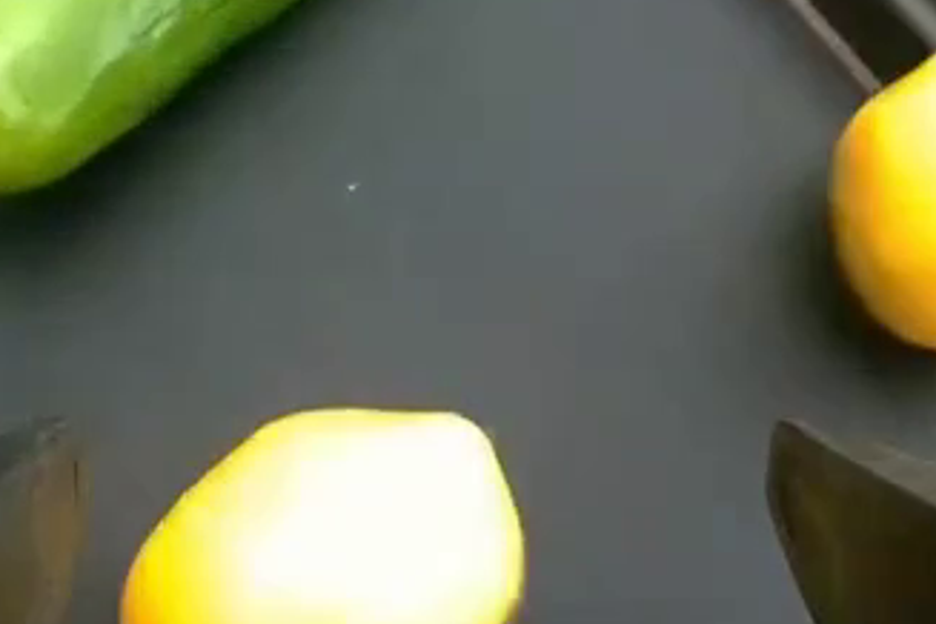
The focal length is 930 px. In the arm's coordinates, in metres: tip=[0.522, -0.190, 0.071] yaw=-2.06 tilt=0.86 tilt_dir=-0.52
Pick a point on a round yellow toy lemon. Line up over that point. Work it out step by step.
Round yellow toy lemon: at (324, 588)
Going straight down, the gripper lands at: (417, 513)
Gap right in the picture ≈ -0.013 m
Gap up in the picture ≈ -0.010 m
Picture right, in the arm's axes = (cos(yaw), sin(yaw)) = (cos(-2.06), sin(-2.06)) = (-0.470, -0.883)
Picture up, in the arm's axes = (-sin(yaw), cos(yaw)) = (0.883, -0.470)
Move = gap right × picture right + gap up × picture up = -0.013 × (-0.470, -0.883) + (-0.010) × (0.883, -0.470) = (-0.003, 0.016) m
Target = tip + move = (0.522, -0.190) + (-0.003, 0.016) = (0.519, -0.174) m
Length of the move = √((-0.003)² + 0.016²) = 0.016 m
Lined up already (within 0.02 m)? 0.016 < 0.02, so yes
